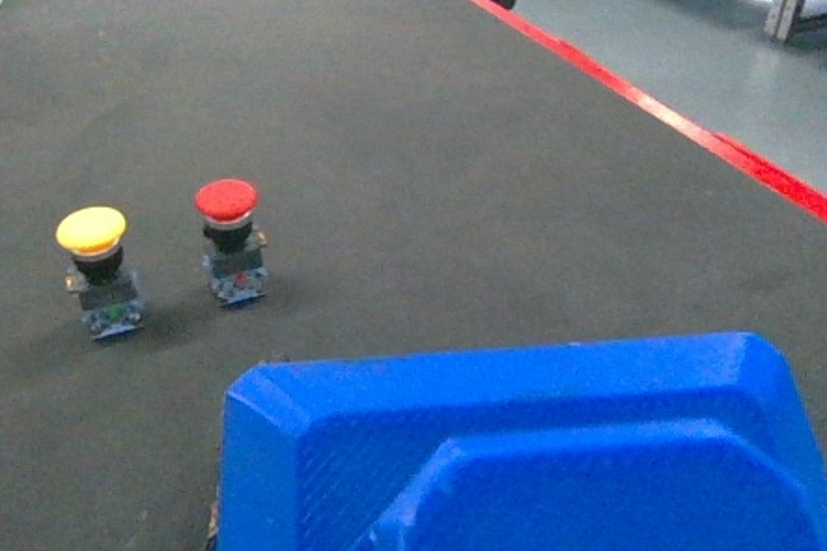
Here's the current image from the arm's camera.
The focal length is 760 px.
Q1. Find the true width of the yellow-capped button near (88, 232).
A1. 3.9 centimeters

